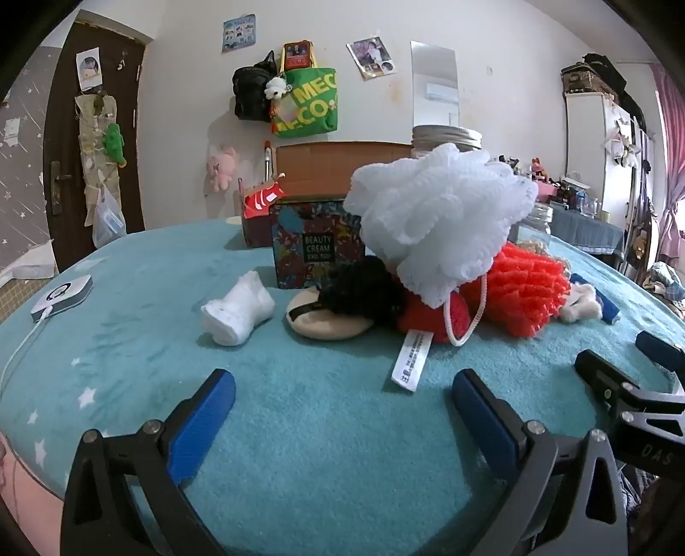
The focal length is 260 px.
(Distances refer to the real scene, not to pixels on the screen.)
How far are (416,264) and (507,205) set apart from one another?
0.170ft

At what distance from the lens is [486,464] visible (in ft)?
0.23

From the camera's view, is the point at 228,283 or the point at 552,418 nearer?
the point at 552,418

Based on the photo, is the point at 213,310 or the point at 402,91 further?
the point at 402,91

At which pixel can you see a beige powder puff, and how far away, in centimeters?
(325, 325), 13.8 centimeters

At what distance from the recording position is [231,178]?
128.8cm

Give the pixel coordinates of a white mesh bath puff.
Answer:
(441,223)

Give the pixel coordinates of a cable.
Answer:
(47, 312)

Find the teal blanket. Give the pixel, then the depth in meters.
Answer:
(321, 428), 0.092 meters

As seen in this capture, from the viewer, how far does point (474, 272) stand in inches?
4.19

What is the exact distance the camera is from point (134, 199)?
1.20 m

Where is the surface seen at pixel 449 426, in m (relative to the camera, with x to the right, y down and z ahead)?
(0.042, 0.052, 0.090)

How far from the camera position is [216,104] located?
1.08 m

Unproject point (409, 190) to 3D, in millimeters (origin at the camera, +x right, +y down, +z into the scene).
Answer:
(29, -47, 107)

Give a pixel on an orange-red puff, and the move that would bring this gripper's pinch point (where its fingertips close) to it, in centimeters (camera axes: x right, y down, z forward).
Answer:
(522,291), offset (10.3, -3.8, -0.6)

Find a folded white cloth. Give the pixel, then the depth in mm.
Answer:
(239, 312), 135 mm

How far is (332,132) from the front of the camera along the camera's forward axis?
123.5cm

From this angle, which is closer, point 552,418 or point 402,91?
point 552,418

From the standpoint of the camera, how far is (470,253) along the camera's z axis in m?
0.10

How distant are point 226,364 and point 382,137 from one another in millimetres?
1493

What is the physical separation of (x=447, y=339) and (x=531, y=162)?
1973mm

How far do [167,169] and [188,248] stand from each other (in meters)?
1.46

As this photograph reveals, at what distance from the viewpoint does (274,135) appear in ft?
3.98
